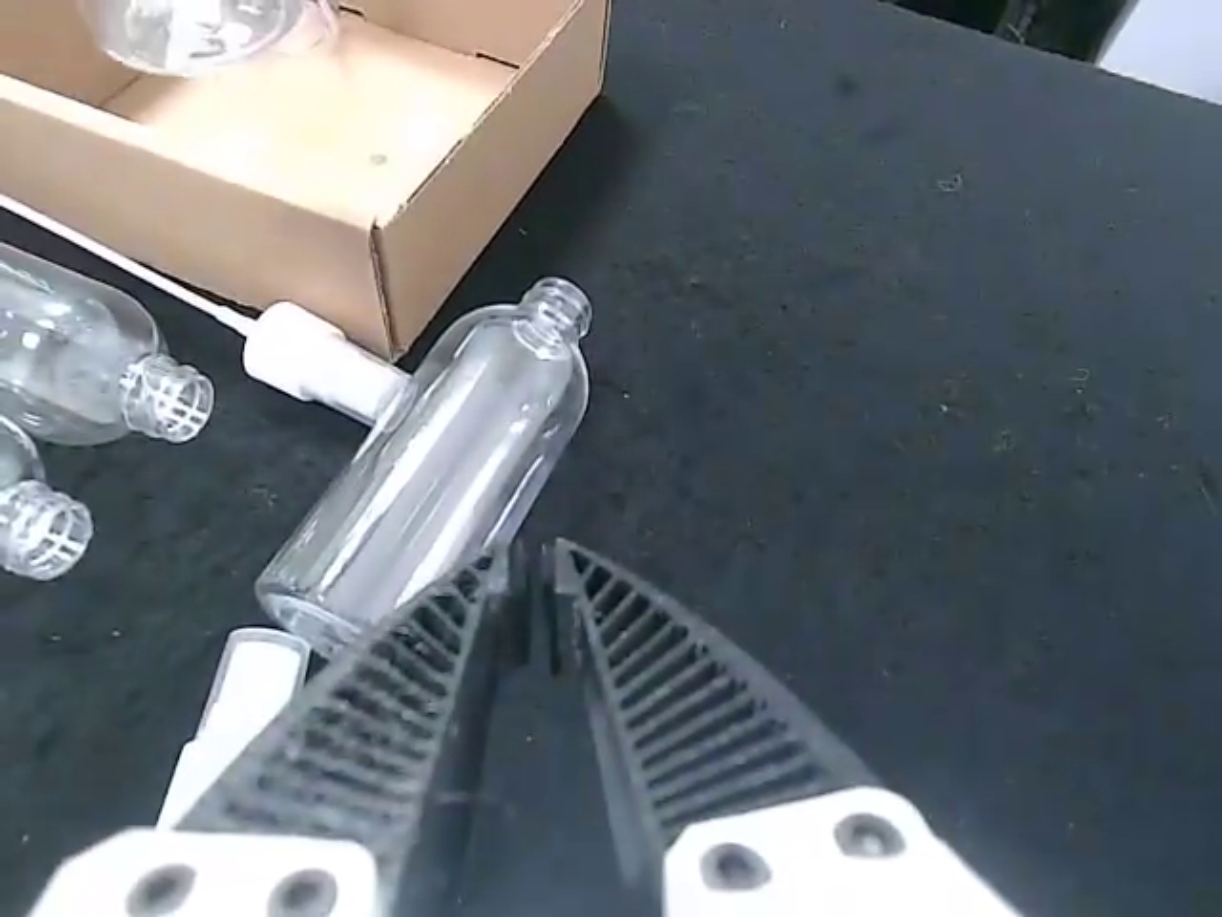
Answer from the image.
Whats the length of the bottle at (443,482)
a) 60 mm
b) 191 mm
c) 107 mm
d) 33 mm
c
Work out how far the cardboard box at (340,180) is from the camera's viewpoint.
a) 273 mm
b) 140 mm
c) 533 mm
d) 72 mm
a
In the real world, how wide is the bottle at (443,482)?
a) 18 mm
b) 40 mm
c) 12 mm
d) 27 mm
b
So how far away from us is the bottle at (443,482) in this picture?
a) 267 mm
b) 187 mm
b
